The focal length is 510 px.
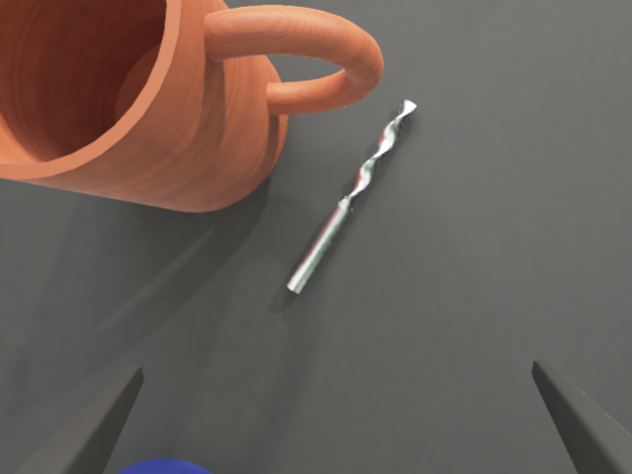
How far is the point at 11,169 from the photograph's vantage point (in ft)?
0.353

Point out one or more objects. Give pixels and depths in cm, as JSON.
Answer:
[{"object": "mug", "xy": [96, 71], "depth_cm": 17.5}]

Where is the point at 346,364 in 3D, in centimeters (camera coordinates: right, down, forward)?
(1.0, 4.3, 17.4)

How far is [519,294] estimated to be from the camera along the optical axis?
6.42 inches

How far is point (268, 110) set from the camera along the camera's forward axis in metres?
0.159

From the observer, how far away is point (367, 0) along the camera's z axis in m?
0.177

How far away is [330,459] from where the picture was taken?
0.174 m

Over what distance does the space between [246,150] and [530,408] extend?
12.0 cm

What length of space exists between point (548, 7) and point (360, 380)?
0.138 m

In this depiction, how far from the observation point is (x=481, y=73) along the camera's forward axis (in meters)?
0.168

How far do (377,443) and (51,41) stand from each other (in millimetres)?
160

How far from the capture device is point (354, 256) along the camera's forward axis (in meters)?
0.174

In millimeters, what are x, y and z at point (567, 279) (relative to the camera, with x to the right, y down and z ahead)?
(80, 14, 160)

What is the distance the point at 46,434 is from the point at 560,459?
0.592 feet

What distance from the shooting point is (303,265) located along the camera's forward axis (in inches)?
6.76
